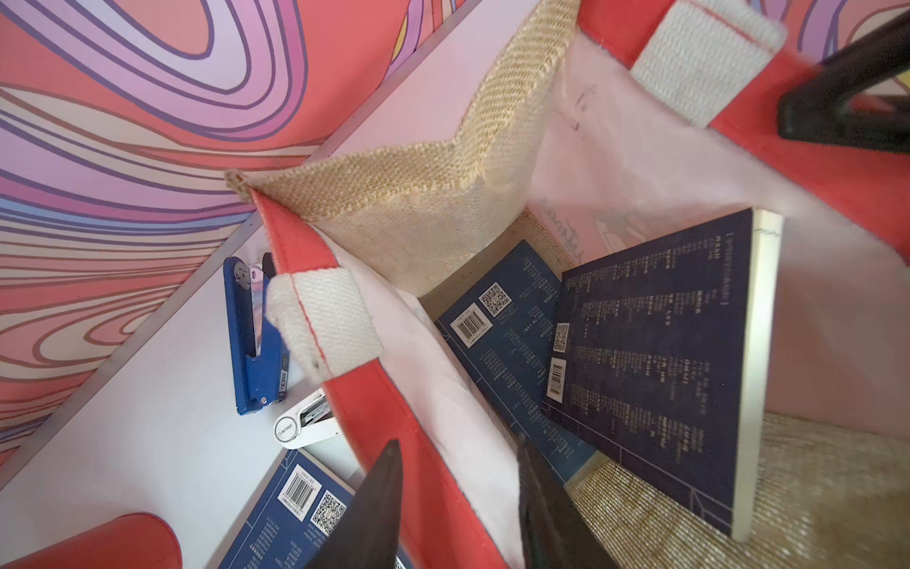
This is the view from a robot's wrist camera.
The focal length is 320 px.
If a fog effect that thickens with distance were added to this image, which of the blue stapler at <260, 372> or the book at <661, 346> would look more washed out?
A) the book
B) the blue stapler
B
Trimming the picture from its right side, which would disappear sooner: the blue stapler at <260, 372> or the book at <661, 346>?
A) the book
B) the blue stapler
A
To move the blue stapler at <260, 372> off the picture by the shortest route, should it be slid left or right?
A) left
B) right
A
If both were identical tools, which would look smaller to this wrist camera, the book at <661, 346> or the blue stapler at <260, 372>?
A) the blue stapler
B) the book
A
